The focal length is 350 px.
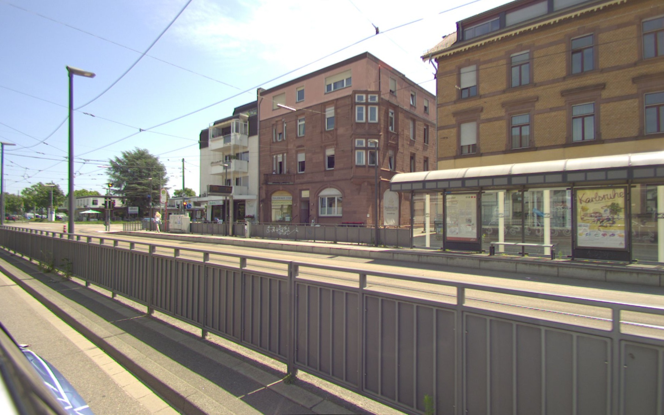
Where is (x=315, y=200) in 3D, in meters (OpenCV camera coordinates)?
(-0.98, -0.55, 31.22)

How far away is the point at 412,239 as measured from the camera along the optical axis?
14.3 metres

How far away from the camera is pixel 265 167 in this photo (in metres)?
36.1

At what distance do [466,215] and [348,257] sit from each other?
4.71 m

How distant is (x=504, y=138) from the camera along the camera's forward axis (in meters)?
21.1

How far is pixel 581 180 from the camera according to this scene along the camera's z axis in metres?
9.24

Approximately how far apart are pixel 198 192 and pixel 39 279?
126ft

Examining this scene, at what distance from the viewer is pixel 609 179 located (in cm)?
885

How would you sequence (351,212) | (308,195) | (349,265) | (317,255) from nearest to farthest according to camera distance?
(349,265) → (317,255) → (351,212) → (308,195)

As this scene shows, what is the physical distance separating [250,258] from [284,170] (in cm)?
2124

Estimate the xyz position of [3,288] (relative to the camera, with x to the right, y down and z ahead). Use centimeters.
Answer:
(-679, 167, 724)

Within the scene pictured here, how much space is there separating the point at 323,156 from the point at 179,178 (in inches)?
799

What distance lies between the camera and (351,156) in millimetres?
28654

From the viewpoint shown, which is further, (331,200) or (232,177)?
(232,177)

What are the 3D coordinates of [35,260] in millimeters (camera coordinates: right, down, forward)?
(-8181, 1465, 9680)

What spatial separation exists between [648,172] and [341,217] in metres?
22.1

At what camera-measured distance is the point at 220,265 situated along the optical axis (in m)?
11.9

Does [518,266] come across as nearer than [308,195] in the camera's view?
Yes

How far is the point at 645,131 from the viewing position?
55.6 feet

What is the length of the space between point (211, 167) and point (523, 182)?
1380 inches

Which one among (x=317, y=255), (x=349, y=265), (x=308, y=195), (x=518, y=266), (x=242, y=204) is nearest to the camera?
(x=518, y=266)

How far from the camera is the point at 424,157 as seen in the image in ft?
118

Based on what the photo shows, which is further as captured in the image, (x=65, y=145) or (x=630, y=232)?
(x=630, y=232)
